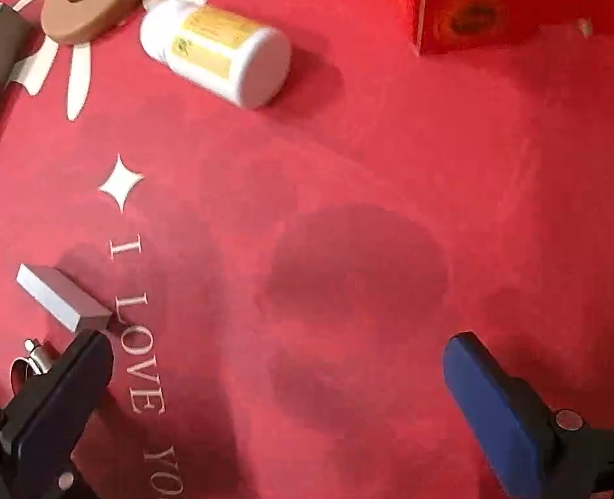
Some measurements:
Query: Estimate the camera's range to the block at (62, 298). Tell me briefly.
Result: The block at (62, 298) has a depth from the camera of 15.1 centimeters.
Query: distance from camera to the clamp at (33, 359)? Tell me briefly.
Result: From where the picture was taken, the clamp at (33, 359) is about 16.8 centimeters away.
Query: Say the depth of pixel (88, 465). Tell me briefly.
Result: The estimated depth of pixel (88, 465) from the camera is 16.6 centimeters.
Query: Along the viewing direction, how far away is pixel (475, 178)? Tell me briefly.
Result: In this image, the depth of pixel (475, 178) is roughly 14.5 centimeters.
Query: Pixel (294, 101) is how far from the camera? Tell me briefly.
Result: Pixel (294, 101) appears at a camera distance of 16.2 centimeters.
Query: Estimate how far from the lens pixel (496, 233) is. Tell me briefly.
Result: Pixel (496, 233) is at a depth of 14.2 centimeters.
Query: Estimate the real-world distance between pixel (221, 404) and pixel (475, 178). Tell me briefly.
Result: A string stretched from pixel (221, 404) to pixel (475, 178) would measure 13.7 centimeters.
